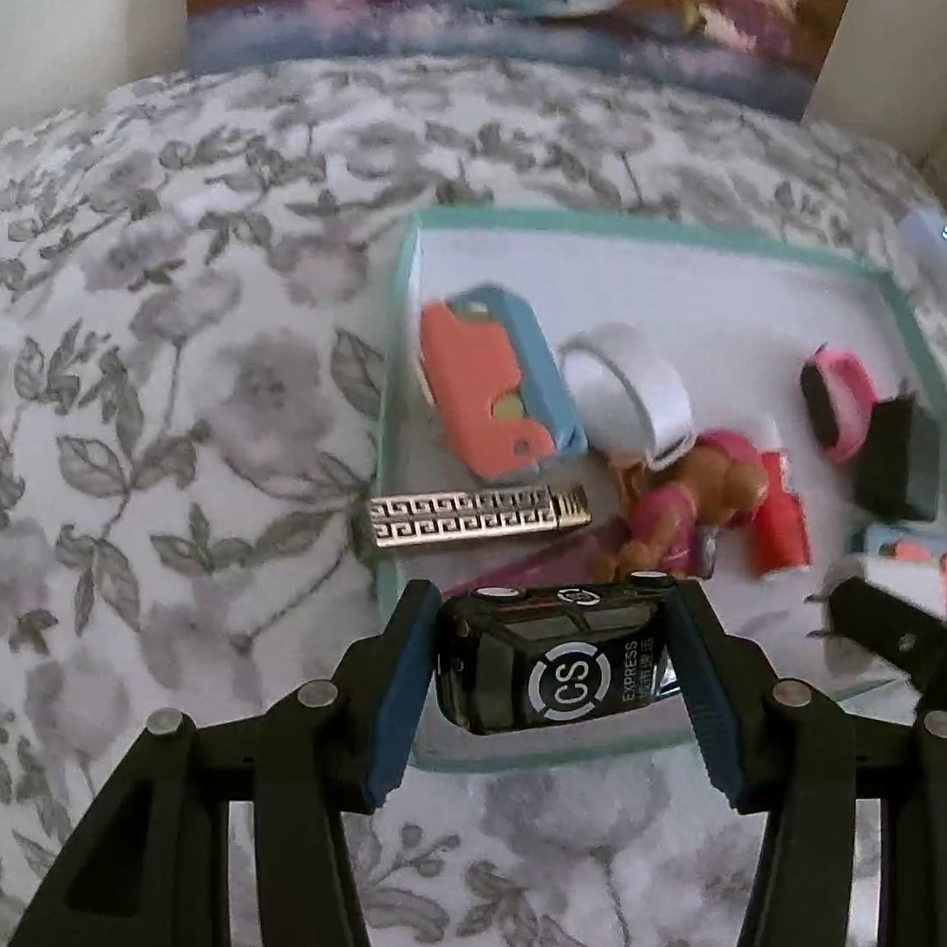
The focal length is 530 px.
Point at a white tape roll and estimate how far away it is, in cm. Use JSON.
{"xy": [634, 395], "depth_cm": 17.7}
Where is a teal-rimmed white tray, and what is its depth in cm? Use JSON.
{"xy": [920, 347], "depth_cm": 26.2}
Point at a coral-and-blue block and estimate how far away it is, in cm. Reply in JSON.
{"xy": [495, 390], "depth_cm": 16.9}
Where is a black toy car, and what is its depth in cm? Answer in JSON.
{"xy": [560, 663], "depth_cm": 10.1}
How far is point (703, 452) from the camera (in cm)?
18.8
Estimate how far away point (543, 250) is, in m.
0.253
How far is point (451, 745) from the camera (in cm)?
16.4
